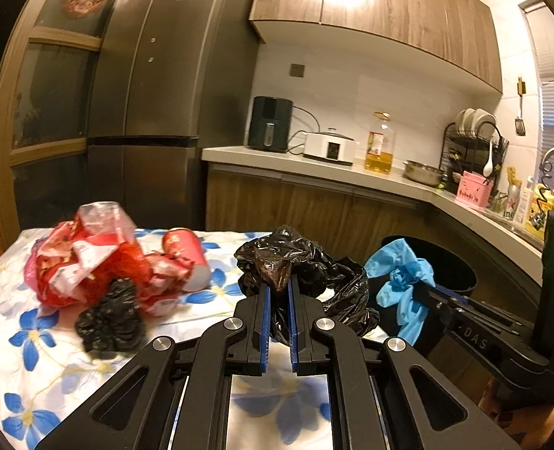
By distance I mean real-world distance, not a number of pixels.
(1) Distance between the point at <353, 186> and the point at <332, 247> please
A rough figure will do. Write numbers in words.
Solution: eleven inches
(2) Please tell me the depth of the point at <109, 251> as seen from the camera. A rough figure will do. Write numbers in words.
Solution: seven inches
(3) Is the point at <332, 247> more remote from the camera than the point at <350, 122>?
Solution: no
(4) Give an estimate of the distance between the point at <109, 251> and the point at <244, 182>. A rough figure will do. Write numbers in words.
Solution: thirty inches
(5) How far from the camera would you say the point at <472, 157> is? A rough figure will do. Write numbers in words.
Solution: forty-two inches
